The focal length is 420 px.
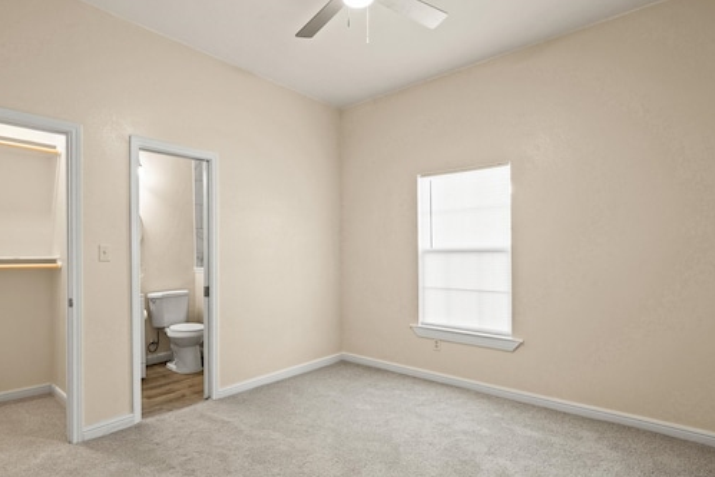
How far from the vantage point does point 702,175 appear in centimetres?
291

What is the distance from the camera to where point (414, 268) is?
432 centimetres

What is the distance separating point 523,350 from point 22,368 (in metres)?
4.37

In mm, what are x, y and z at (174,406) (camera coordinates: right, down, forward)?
(-1544, 1409, 3390)

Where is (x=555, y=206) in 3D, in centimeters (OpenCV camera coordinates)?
(155, -24, 348)

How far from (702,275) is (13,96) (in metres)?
4.48

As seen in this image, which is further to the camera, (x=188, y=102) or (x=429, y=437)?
(x=188, y=102)

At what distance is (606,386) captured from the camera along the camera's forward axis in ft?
10.5

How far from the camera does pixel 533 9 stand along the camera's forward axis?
3.12 meters

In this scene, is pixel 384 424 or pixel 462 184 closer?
pixel 384 424

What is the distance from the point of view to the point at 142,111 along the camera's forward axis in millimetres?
3153

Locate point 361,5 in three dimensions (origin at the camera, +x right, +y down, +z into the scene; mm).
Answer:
(15, -1285, 2410)

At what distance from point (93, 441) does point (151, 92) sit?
2.55 metres

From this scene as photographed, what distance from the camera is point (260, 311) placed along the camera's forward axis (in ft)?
13.1

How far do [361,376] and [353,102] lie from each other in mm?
2980

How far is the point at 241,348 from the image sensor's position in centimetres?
380

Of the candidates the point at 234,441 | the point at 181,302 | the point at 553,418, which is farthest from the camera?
the point at 181,302

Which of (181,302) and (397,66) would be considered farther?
(181,302)

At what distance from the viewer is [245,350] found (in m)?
3.84

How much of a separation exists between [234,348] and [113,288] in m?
1.22

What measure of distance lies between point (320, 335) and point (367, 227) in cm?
132

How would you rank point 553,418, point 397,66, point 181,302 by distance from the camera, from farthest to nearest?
point 181,302
point 397,66
point 553,418

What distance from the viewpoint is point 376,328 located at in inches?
181
